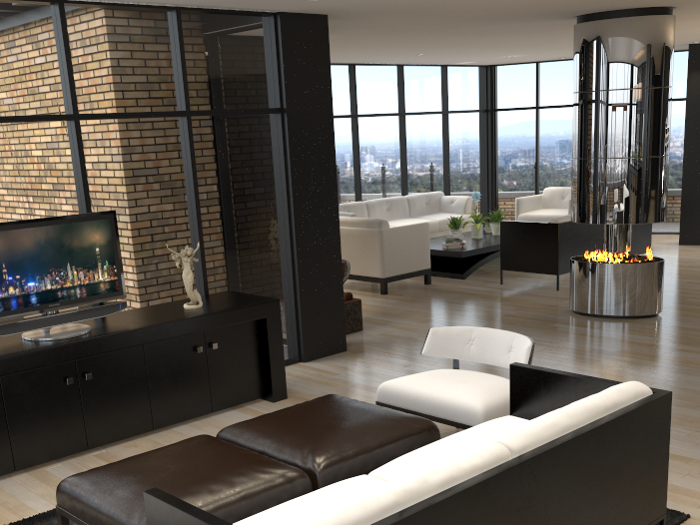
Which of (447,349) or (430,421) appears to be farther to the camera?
(447,349)

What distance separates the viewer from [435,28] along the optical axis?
28.7ft

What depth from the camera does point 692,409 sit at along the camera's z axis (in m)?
5.63

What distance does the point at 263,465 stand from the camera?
378cm

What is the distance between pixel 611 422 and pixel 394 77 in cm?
1078

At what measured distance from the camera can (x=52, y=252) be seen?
5.42 metres

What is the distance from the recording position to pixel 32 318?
535 cm

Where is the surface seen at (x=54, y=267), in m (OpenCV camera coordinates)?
(-1.80, 0.04, 5.43)

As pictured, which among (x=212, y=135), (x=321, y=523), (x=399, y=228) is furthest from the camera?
(x=399, y=228)

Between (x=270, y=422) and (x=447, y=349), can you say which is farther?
(x=447, y=349)

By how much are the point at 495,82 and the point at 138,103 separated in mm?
9645

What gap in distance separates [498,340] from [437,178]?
9372mm

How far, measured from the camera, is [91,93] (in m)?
6.07

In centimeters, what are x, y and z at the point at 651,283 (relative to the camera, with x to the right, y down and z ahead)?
(282, 20, 825)

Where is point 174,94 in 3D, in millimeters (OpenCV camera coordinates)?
(-1244, -1177, 6489)

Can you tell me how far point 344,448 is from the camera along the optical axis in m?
3.99

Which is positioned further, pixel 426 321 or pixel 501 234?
pixel 501 234

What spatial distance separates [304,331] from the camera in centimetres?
732

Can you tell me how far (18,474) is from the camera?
5125 mm

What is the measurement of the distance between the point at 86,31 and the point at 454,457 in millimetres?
4324

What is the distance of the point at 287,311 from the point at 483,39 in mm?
4504

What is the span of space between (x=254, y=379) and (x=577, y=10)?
4.29 meters

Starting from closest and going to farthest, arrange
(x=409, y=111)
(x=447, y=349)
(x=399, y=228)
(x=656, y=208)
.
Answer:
(x=447, y=349), (x=656, y=208), (x=399, y=228), (x=409, y=111)
